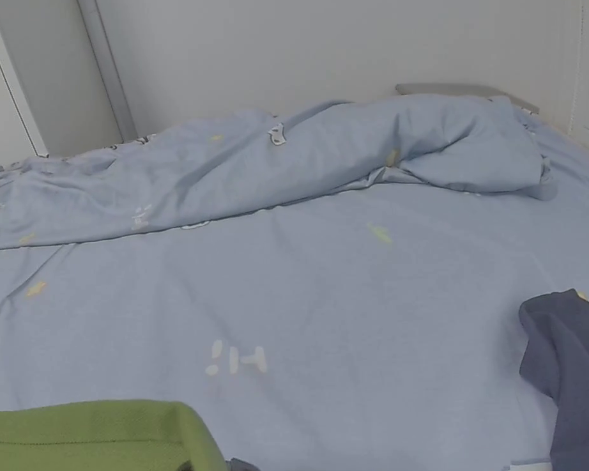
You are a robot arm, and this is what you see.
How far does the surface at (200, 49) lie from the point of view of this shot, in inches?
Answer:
48.7 inches
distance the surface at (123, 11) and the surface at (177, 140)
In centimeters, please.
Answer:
102.3 centimeters
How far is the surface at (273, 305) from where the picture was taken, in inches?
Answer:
11.5 inches
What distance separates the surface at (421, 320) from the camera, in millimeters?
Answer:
270 millimeters
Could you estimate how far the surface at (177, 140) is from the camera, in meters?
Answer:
0.606 meters
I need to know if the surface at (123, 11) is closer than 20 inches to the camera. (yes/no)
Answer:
no
